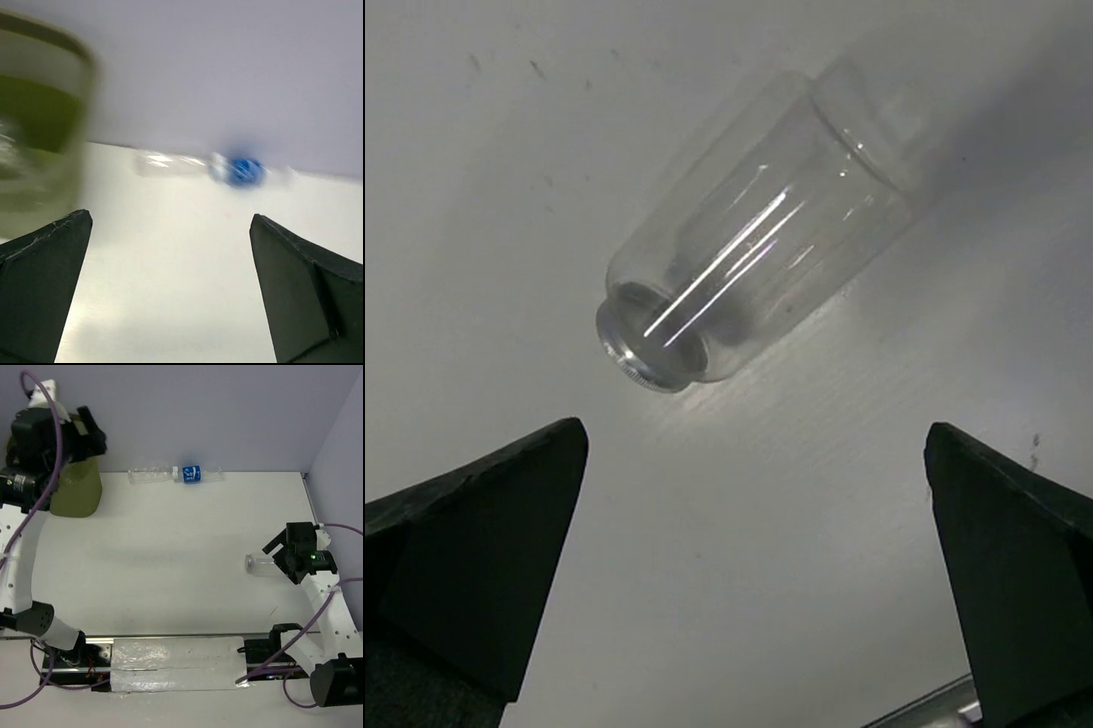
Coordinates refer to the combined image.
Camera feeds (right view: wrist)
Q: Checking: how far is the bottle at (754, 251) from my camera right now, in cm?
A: I'd say 27.4 cm.
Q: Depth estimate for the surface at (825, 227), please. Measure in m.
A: About 0.258 m.
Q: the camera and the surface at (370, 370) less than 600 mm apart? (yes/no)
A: Yes
